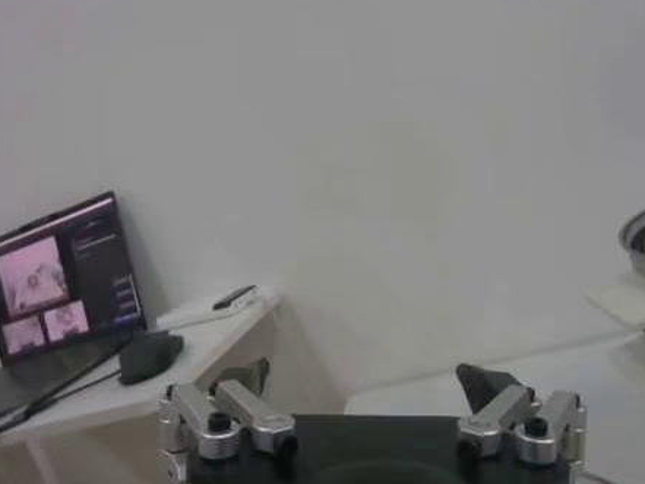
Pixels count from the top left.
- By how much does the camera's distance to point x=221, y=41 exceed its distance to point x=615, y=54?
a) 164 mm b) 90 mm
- a)
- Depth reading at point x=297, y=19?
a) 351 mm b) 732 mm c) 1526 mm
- b)
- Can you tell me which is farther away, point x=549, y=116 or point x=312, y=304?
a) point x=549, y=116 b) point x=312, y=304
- b)
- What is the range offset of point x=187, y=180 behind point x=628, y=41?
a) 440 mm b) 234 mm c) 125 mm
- b)
